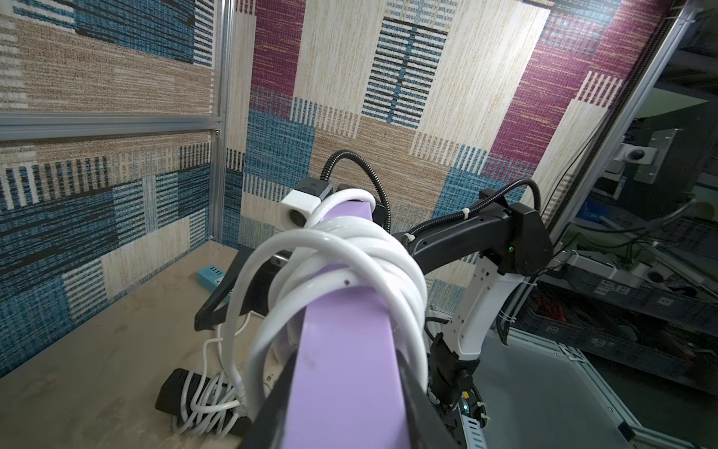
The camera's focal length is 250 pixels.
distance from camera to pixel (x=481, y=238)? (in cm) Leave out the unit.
39.8
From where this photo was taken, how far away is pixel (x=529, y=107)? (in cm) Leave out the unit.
61.8
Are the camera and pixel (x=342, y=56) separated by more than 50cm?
Yes
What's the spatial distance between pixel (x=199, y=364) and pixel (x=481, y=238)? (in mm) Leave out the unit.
571
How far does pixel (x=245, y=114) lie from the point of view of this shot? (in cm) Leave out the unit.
73.7
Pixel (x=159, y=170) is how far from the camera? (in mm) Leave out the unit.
627
